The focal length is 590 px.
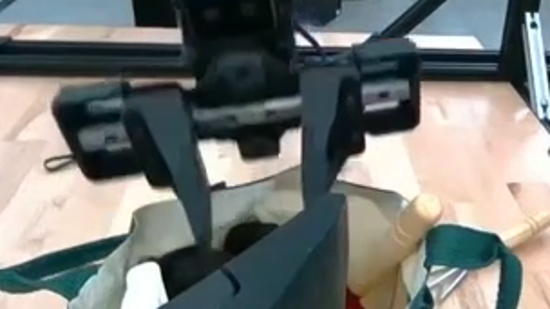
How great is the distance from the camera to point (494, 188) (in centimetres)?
58.5

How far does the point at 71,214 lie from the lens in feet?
1.88

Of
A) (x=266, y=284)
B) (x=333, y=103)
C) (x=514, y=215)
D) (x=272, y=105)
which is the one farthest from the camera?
(x=514, y=215)

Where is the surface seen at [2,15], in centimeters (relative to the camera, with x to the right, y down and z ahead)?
(-144.1, -76.4, 347.1)

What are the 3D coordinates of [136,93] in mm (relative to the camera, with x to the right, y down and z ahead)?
(-66, -31, 307)

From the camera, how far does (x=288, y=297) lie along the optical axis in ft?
0.24

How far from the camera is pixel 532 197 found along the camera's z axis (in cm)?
56.7

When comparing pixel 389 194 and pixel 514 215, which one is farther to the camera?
pixel 514 215

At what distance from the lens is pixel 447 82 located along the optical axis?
80.1cm

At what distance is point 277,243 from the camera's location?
0.282 ft

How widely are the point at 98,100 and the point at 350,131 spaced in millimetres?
124

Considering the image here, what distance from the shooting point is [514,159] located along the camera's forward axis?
627mm

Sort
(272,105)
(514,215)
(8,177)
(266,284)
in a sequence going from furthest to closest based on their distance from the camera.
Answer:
(8,177), (514,215), (272,105), (266,284)

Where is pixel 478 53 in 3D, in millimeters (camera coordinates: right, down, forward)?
(312, -155, 856)

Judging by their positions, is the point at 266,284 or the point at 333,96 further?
the point at 333,96

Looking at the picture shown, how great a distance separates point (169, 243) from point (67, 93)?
0.09m

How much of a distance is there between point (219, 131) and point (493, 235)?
15.4 centimetres

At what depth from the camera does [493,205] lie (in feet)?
1.84

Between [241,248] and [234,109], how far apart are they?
0.08 m

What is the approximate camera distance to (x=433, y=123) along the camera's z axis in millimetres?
700

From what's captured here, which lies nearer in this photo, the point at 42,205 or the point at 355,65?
the point at 355,65

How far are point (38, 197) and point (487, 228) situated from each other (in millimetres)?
416

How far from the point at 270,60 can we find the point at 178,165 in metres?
0.07
